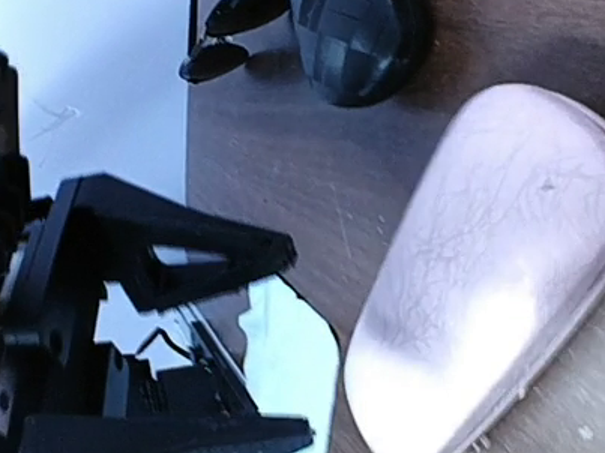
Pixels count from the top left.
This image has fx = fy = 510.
I'd like the distance from the camera to pixel (520, 234). Give it in inches.

4.7 inches

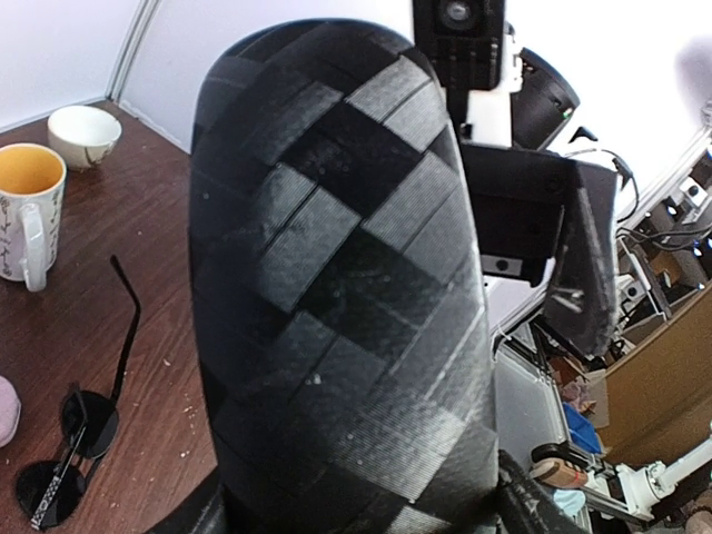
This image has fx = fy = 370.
I'd like the distance from the camera to pixel (612, 284). Give it in inches.

3.5 inches

